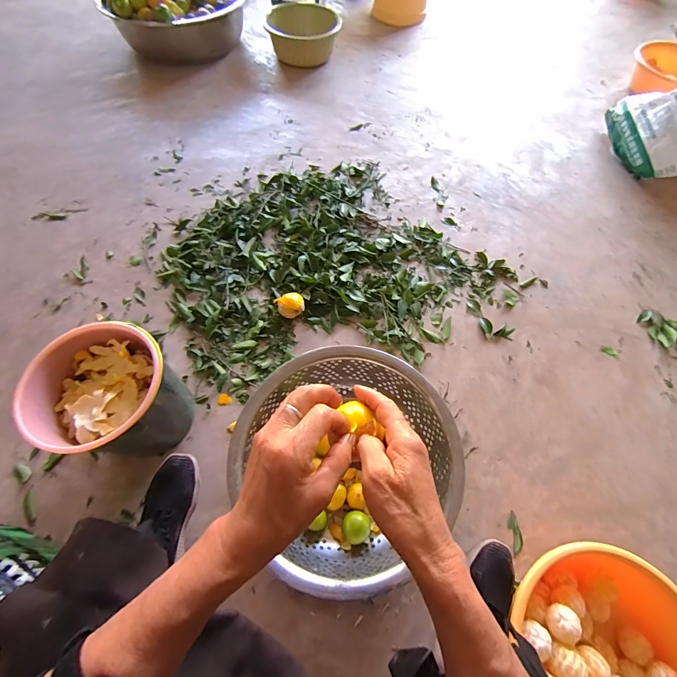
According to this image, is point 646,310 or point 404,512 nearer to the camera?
point 404,512

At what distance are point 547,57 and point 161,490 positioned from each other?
2321 millimetres

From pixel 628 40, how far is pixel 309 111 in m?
1.678

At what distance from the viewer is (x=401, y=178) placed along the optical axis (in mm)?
1152

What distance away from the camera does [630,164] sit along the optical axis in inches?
44.95

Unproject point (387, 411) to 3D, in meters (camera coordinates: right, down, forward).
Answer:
(0.043, 0.063, 0.299)

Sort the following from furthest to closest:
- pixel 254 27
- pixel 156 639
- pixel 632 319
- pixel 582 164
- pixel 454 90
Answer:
pixel 254 27, pixel 454 90, pixel 582 164, pixel 632 319, pixel 156 639

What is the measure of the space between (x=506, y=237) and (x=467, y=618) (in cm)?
105.3

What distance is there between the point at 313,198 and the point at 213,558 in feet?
3.390

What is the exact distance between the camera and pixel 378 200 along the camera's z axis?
1.105 m

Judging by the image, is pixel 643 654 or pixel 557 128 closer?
pixel 643 654

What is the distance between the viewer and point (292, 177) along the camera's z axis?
1130 mm

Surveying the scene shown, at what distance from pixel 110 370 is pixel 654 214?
5.101 ft

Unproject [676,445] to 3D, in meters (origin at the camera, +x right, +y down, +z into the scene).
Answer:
(0.768, 0.243, 0.772)

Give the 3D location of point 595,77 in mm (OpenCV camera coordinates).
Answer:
(1147, -1160, 1466)

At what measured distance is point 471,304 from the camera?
92.8 centimetres

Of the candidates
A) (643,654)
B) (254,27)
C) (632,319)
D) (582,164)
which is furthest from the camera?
(254,27)

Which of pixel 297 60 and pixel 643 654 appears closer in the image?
pixel 643 654

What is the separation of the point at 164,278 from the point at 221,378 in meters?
0.356

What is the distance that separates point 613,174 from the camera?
1150 mm

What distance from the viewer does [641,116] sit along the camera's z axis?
1.108 m

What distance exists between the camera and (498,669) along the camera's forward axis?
0.710 feet

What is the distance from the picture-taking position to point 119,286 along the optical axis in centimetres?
95.9
